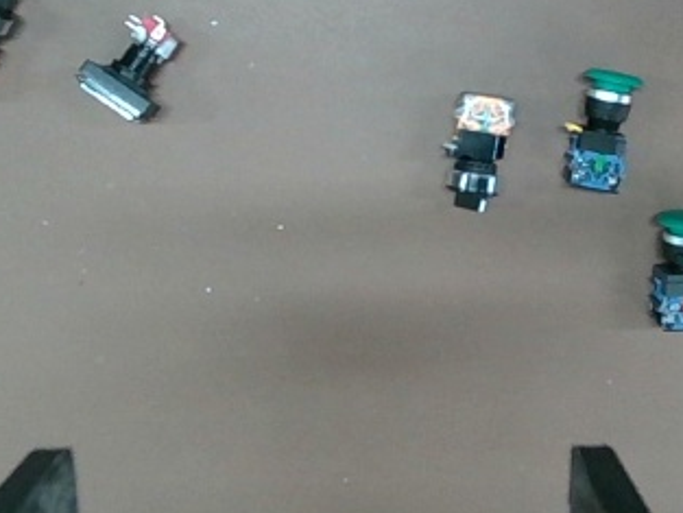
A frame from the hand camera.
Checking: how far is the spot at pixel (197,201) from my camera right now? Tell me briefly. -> Close to 59.0 centimetres.
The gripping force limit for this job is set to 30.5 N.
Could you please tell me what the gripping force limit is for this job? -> 30.5 N
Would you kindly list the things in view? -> Two green-capped push-button parts with blue bases, a black part with a copper-toned end, a black part with a wide grey end and a red and white tip, a dark object cut off at the edge, and two dark gripper fingers.
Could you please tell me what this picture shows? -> It shows several small electrical components, some of them with green caps, lying on a plain brownish-grey surface beneath a gripper.
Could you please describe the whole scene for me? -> A camera looks down on a brownish-grey surface scattered with a few small white specks. Several small electrical components lie towards the top and right, including two with green caps and blue bases. The dark tips of a gripper show in the bottom corners, and the middle of the surface is clear of parts.
